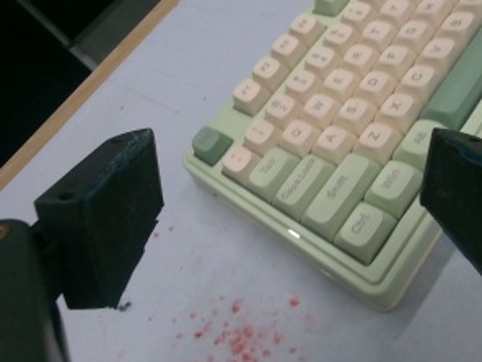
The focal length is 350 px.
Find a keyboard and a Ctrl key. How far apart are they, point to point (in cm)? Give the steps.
Keyboard: pixel (411, 54), depth ≈ 18.1 cm
Ctrl key: pixel (212, 144), depth ≈ 19.8 cm
Difference in the image plane ≈ 11.4 cm
Depth difference = 19.8 − 18.1 = 1.7 cm
Total distance = √(difference in the image plane² + depth difference²) = √(11.4² + 1.7²) = 11.5 cm
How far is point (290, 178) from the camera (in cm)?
17.1
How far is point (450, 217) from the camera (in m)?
0.091
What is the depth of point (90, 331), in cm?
21.3
